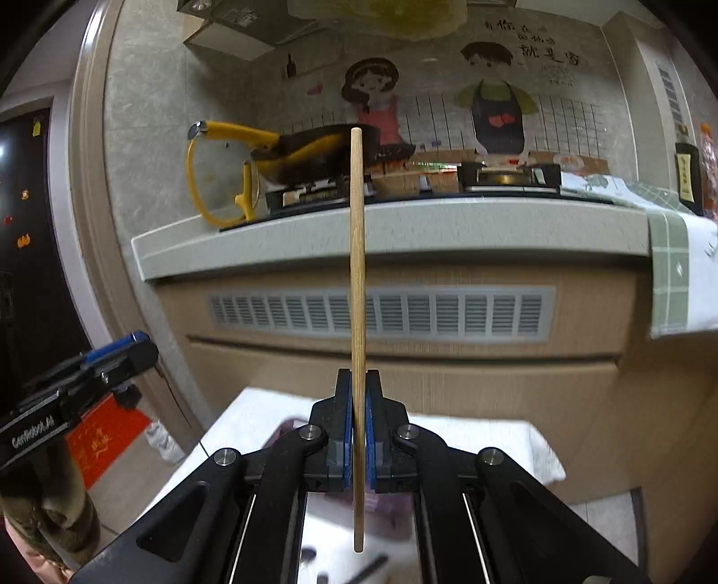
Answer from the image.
Question: Find the distance between the yellow-handled wok near [314, 152] and the camera. Reply in plain English.
Answer: Approximately 0.473 m.

Question: Roughly how far is point [136, 245] from the yellow-handled wok near [314, 152] in the actual scene? Reply in plain English.
Answer: The distance is about 0.457 m.

Question: Is the wooden chopstick near [358, 269] nearer to the camera than the kitchen counter near [404, 233], or the other way round? Reply in plain English.
Answer: Going with the wooden chopstick.

